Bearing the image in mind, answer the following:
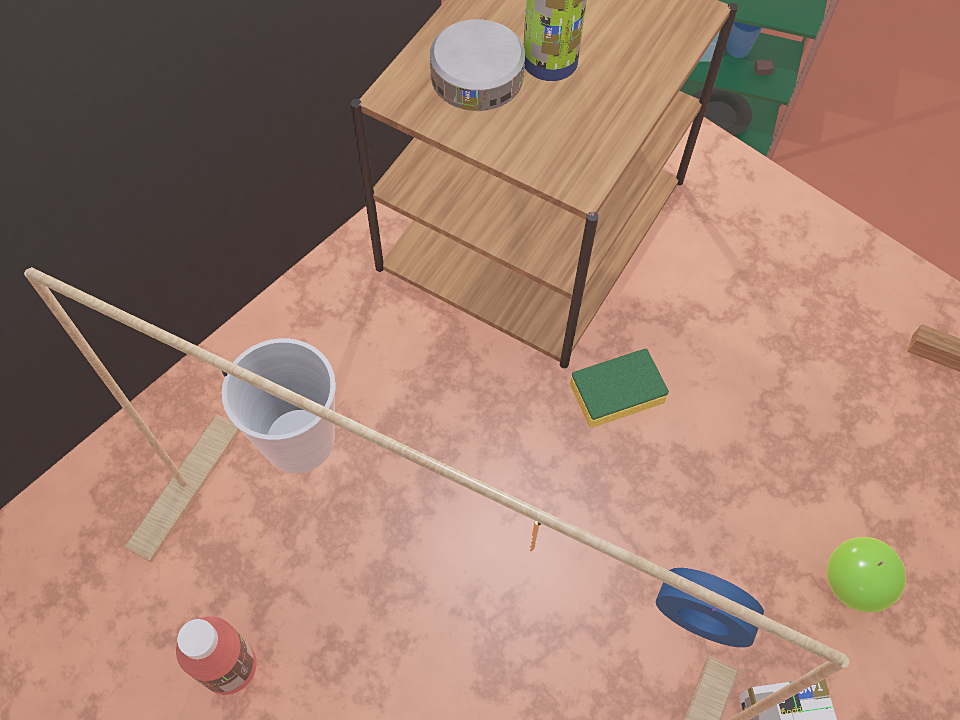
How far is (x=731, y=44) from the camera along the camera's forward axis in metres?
2.09

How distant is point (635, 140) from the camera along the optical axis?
2.818ft

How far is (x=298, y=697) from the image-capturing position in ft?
2.93

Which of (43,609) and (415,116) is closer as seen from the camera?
(415,116)

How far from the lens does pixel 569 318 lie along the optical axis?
96.5 centimetres

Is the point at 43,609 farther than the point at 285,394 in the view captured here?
Yes

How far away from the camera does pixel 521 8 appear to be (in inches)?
36.77

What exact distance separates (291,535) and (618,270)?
1.524 ft

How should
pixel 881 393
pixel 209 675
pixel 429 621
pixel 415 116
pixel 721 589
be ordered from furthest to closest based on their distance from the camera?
pixel 881 393, pixel 429 621, pixel 415 116, pixel 209 675, pixel 721 589

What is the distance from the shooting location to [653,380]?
102.0cm

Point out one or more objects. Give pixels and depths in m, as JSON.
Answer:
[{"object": "sponge", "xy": [618, 387], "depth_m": 1.015}, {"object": "can", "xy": [477, 65], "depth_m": 0.851}]

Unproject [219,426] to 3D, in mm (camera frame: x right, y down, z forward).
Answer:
(-270, 69, 1006)

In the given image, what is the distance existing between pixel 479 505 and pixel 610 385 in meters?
0.19

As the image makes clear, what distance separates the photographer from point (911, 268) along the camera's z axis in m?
1.12

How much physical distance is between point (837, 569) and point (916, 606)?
10.3cm

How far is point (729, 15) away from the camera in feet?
3.09

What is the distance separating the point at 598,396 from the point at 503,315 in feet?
0.48

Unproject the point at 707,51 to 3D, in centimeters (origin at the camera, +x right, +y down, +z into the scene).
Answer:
(48.8, -66.1, 207.8)
